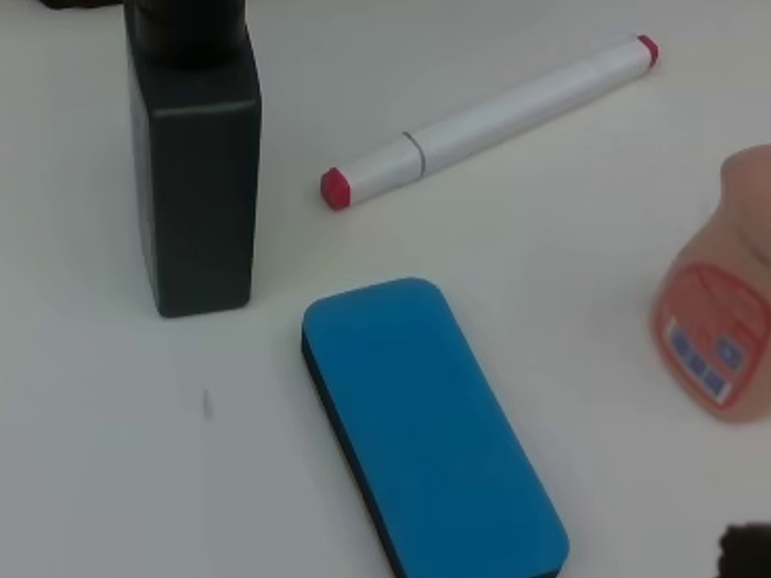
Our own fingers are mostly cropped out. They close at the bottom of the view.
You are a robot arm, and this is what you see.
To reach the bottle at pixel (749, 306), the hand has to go right.
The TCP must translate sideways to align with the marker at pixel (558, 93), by 13.0 centimeters right.
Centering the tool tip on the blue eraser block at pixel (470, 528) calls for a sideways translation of 6.8 centimeters right.
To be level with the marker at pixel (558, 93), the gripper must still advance 41.5 centimeters.
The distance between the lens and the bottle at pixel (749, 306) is 40.8 centimeters.
